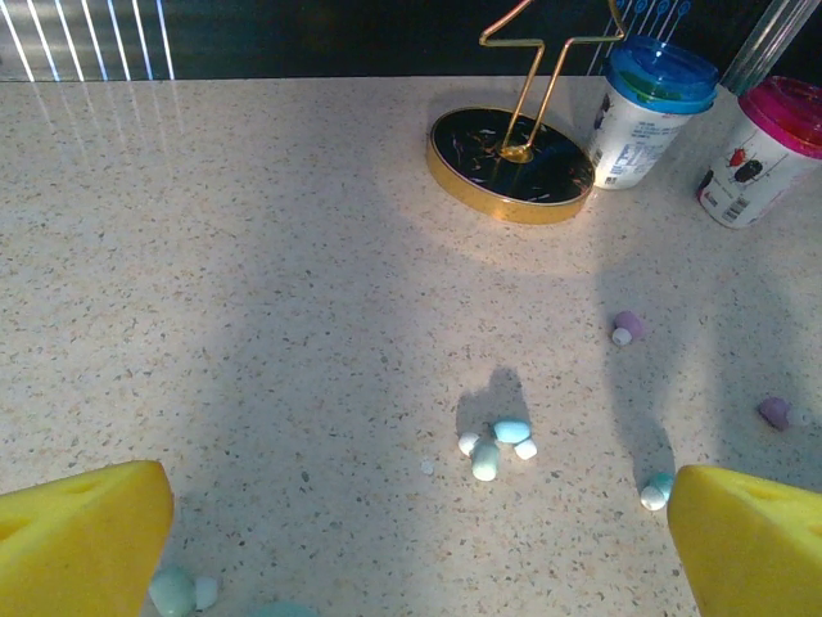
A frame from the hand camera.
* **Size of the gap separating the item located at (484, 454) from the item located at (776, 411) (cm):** 19.7 centimetres
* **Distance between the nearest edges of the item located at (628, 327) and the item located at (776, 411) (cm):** 8.6 centimetres
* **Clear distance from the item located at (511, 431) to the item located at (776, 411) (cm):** 17.6 centimetres
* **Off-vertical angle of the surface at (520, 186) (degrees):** 89°
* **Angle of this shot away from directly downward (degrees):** 41°
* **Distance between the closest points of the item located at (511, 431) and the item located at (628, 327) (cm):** 11.0 centimetres
